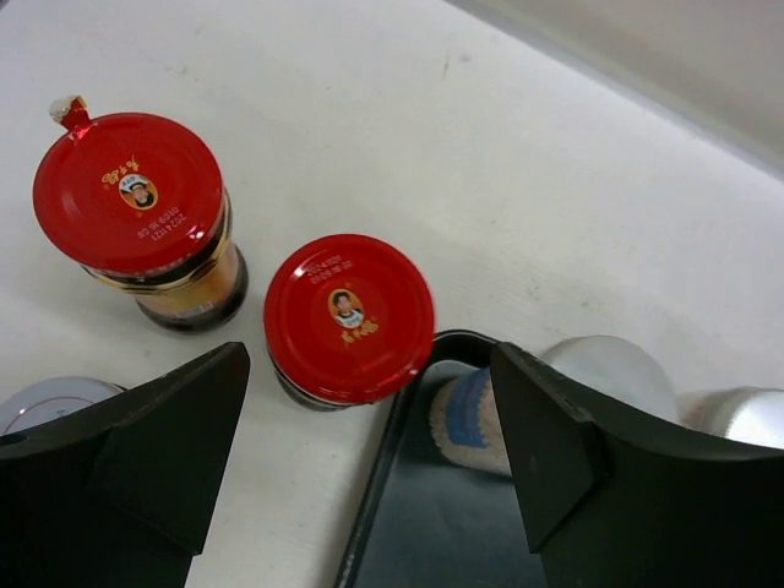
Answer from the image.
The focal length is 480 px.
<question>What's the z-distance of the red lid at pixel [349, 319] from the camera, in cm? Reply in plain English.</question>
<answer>From where the picture was taken, the red lid at pixel [349, 319] is about 17.9 cm away.</answer>
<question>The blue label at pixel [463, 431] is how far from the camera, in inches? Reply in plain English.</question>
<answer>The blue label at pixel [463, 431] has a depth from the camera of 9.7 in.</answer>
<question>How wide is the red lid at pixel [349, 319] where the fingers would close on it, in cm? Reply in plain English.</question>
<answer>For the red lid at pixel [349, 319], the width is 6.4 cm.</answer>
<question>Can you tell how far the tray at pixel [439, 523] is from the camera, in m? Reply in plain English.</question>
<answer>The estimated depth of the tray at pixel [439, 523] from the camera is 0.295 m.</answer>
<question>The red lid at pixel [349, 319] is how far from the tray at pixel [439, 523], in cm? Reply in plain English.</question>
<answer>The segment joining the tray at pixel [439, 523] and the red lid at pixel [349, 319] has a length of 18.1 cm.</answer>
